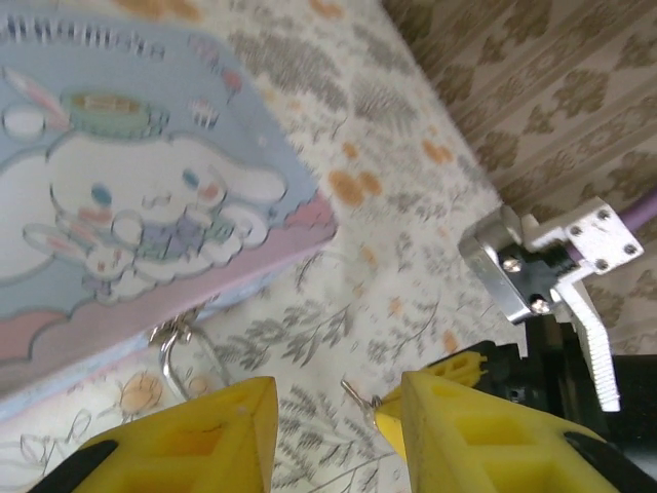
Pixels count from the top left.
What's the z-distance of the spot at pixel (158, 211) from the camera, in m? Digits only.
0.141

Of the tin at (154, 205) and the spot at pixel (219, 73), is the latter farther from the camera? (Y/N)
Y.

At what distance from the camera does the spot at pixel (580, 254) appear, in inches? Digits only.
5.2

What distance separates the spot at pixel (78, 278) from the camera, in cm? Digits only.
11.4

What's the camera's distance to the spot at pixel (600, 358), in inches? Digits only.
5.7

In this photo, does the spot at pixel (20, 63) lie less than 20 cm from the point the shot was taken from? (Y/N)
Y.

